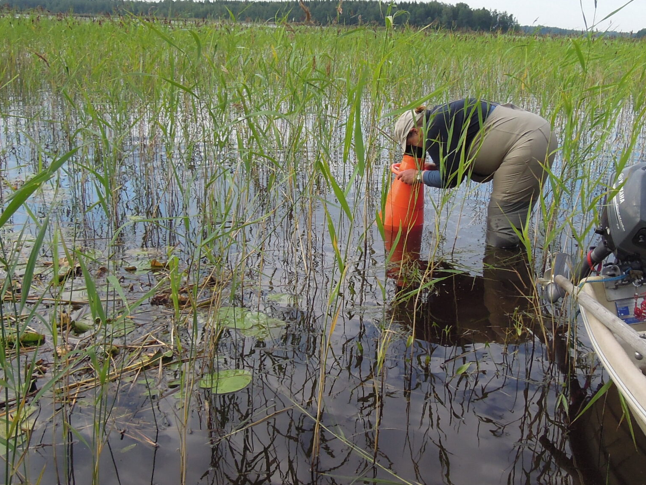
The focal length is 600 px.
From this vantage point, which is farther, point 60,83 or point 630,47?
point 630,47

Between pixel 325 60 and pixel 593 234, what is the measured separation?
7.16 feet

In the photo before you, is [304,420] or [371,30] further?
[371,30]

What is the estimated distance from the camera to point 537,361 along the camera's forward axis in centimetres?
303

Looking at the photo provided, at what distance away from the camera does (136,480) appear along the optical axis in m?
2.20

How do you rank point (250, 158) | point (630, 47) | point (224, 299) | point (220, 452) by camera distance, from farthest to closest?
1. point (630, 47)
2. point (224, 299)
3. point (250, 158)
4. point (220, 452)

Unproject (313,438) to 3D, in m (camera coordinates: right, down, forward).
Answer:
(-0.04, 0.77, 2.42)

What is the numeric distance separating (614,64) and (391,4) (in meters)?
5.45

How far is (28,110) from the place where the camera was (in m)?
7.08

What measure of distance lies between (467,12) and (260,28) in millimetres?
6654

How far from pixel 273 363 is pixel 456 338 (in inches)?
40.8

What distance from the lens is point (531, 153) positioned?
4325mm

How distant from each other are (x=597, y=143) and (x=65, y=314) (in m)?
2.75

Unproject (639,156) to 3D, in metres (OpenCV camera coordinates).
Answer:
(3.61, -0.99, 6.59)

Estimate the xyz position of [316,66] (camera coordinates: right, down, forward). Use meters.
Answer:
(-0.04, -1.13, 3.75)

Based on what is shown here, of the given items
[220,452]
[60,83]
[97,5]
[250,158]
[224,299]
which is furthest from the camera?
[97,5]

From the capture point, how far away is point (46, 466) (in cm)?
222

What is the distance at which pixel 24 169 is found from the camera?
5757mm

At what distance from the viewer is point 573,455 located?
93.9 inches

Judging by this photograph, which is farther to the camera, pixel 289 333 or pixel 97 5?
pixel 97 5

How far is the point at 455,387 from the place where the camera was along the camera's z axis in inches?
109

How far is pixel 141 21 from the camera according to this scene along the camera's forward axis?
4422 millimetres

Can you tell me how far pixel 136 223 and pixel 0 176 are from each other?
1006 millimetres
